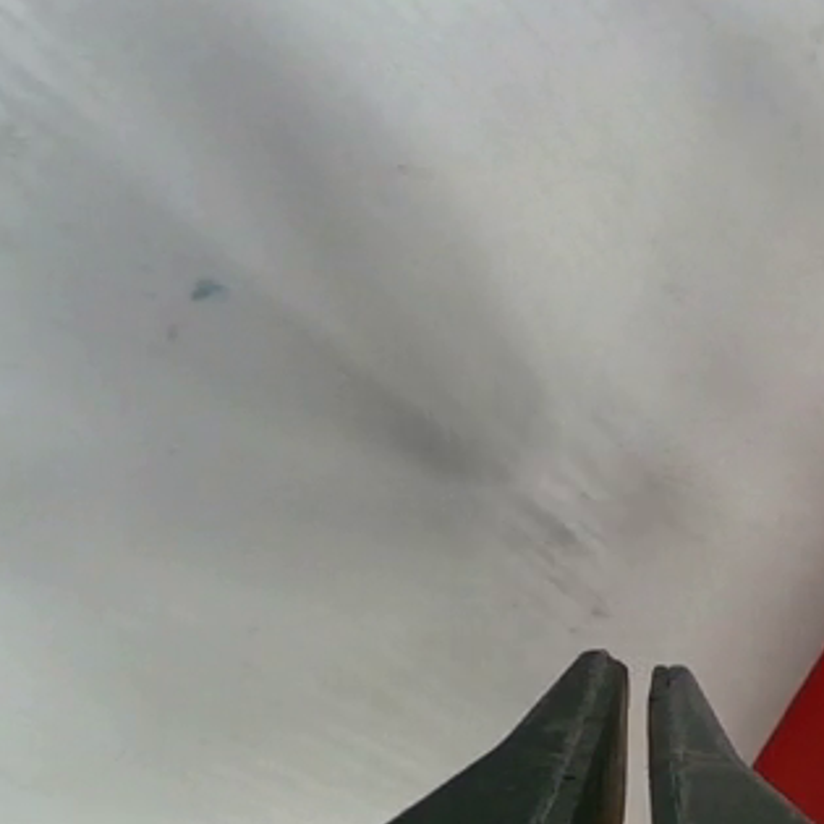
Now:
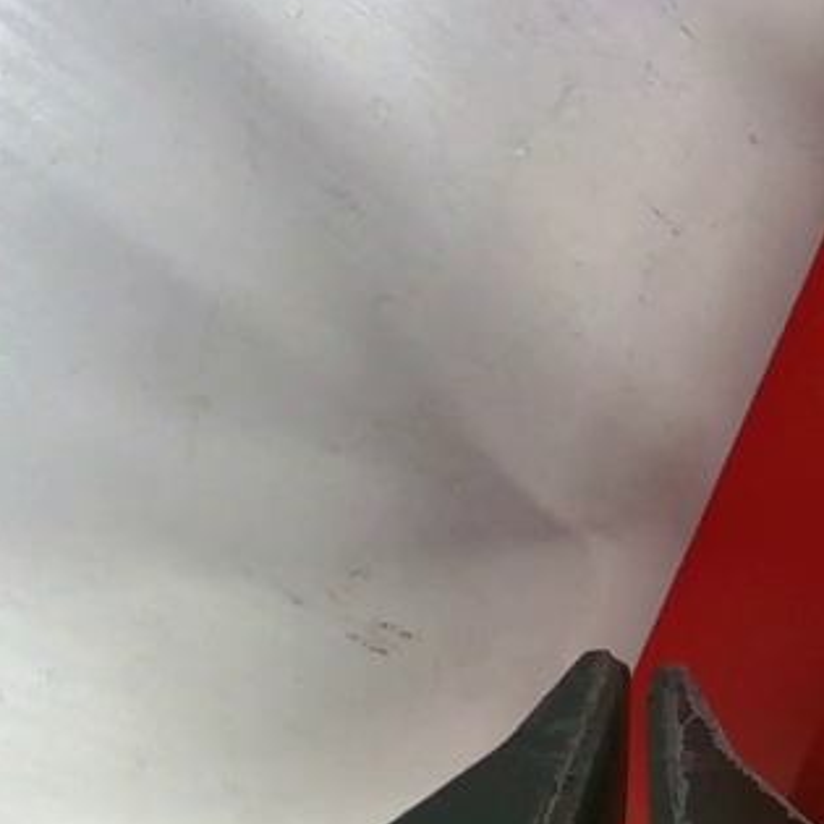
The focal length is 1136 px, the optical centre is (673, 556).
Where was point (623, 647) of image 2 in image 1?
[800, 694]
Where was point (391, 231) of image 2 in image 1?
[704, 323]
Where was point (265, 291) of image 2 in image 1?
[593, 365]
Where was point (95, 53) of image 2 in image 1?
[516, 161]
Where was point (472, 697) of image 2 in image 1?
hidden
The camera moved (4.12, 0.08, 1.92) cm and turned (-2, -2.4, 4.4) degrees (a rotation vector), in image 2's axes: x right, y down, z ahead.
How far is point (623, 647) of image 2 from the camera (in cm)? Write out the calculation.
Same point in image 1: (800, 694)
Lens distortion: small
Corrected for the turn = (800, 694) rotated by (2, 2.4, -4.4) degrees = (857, 643)
Shift in x = 857 - 623 = 234 px
Pixels from centre = 857 - 673 = 184 px
Depth = (focal length × move right - pixels from centre × move ahead) / shift = (1136 × 4.12 - 184 × 1.92) / 234 = (4680.32 - 353.28) / 234 = 4327.04 / 234 = 18.5 cm
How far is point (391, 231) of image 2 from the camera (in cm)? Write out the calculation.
Same point in image 1: (704, 323)
Lens distortion: small
Corrected for the turn = (704, 323) rotated by (2, 2.4, -4.4) degrees = (732, 277)
Shift in x = 732 - 391 = 341 px
Pixels from centre = 732 - 673 = 59 px
Depth = (focal length × move right - pixels from centre × move ahead) / shift = (1136 × 4.12 - 59 × 1.92) / 341 = (4680.32 - 113.28) / 341 = 4567.04 / 341 = 13.4 cm
